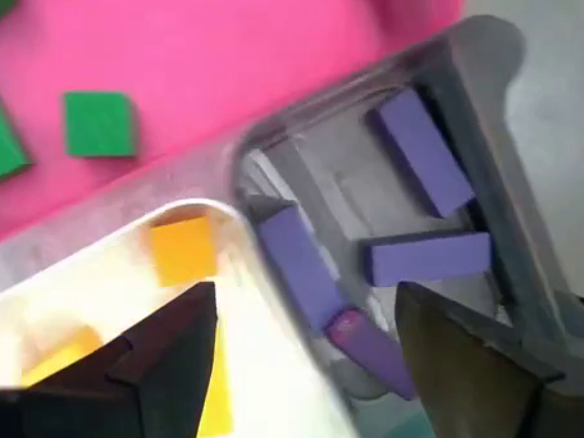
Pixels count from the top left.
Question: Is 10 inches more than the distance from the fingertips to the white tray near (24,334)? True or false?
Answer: true

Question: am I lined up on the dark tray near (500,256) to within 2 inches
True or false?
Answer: false

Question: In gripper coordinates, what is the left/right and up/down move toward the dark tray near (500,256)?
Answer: right by 5.2 inches, down by 1.9 inches

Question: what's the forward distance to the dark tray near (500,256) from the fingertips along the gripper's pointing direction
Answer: 5.3 inches

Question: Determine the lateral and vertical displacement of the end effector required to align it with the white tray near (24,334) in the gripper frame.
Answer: left by 5.5 inches, down by 3.0 inches

